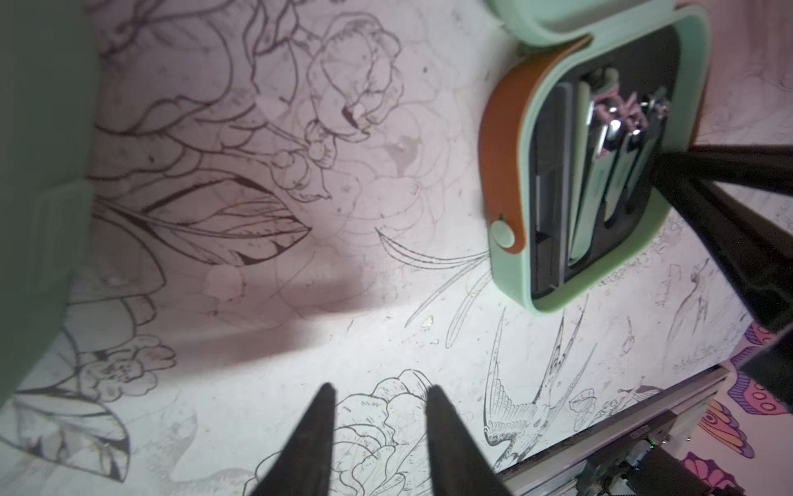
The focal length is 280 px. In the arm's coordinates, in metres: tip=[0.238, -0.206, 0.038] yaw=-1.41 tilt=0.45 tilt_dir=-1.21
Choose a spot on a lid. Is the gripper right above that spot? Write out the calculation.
Lid: pixel (546, 23)
Going straight down, the gripper lands at: (355, 346)
Error right in the image ≈ 0.063 m
Error up in the image ≈ 0.110 m
Image right, in the arm's axes = (cos(yaw), sin(yaw)) = (cos(-1.41), sin(-1.41)) = (0.160, -0.987)
Image up, in the arm's axes = (-sin(yaw), cos(yaw)) = (0.987, 0.160)
Move = error right * image right + error up * image up = 0.063 * (0.160, -0.987) + 0.110 * (0.987, 0.160) = (0.119, -0.045) m
Goal = tip + move = (0.238, -0.206) + (0.119, -0.045) = (0.357, -0.251) m
Length of the move = sqrt(0.119^2 + (-0.045)^2) = 0.127 m
Lined up (within 0.02 m)? 0.127 >= 0.02, so no
